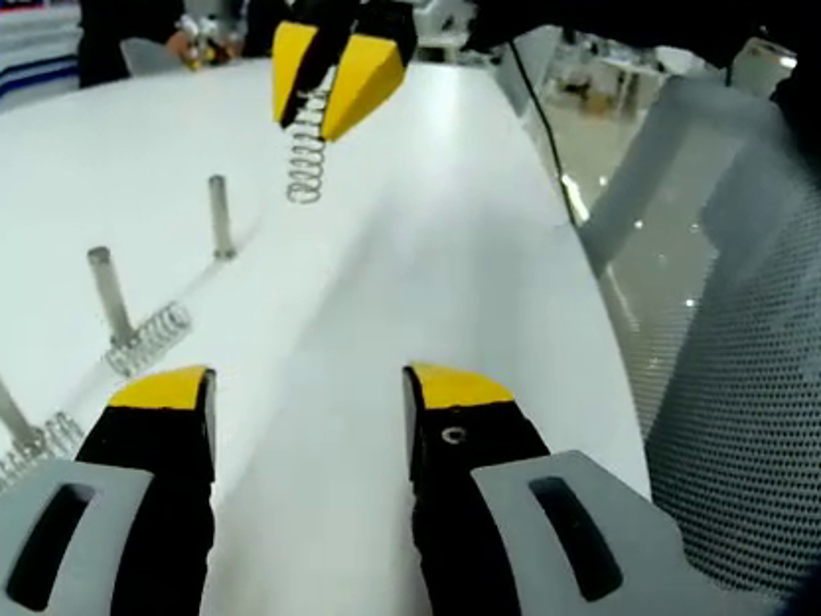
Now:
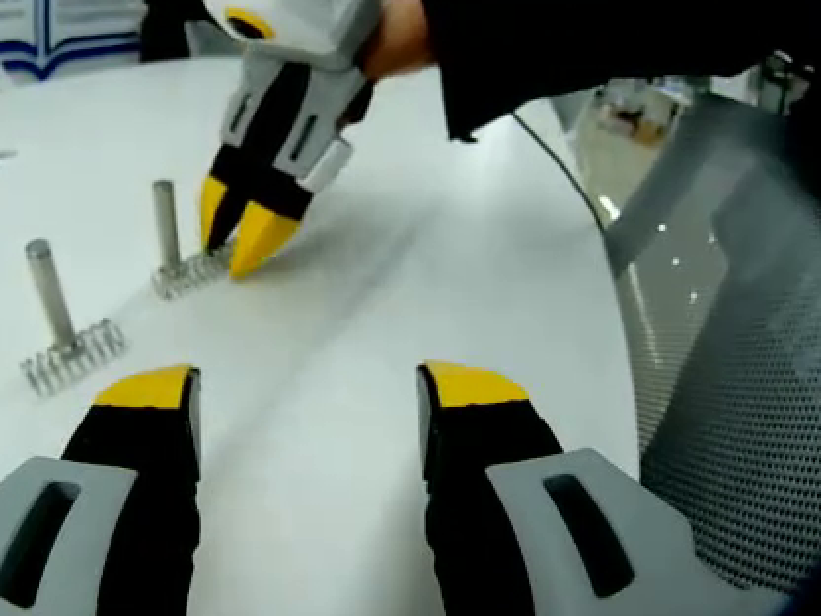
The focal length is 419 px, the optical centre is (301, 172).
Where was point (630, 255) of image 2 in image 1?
[608, 252]
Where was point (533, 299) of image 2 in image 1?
[518, 320]
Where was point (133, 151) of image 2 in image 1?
[74, 193]
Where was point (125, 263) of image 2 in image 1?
[75, 335]
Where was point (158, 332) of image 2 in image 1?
hidden
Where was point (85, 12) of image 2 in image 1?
[22, 40]
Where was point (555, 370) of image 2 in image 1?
[552, 399]
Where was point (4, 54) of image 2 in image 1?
out of view
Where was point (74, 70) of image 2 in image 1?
[15, 101]
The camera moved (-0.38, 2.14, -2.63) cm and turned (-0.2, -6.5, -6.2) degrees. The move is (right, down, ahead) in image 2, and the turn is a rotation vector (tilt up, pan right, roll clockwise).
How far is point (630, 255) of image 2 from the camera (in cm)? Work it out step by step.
Same point in image 1: (608, 252)
Lens distortion: too large to triangulate
Depth ≈ 26.7 cm
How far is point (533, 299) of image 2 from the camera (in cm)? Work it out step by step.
Same point in image 1: (518, 320)
Lens distortion: too large to triangulate
Depth ≈ 22.0 cm
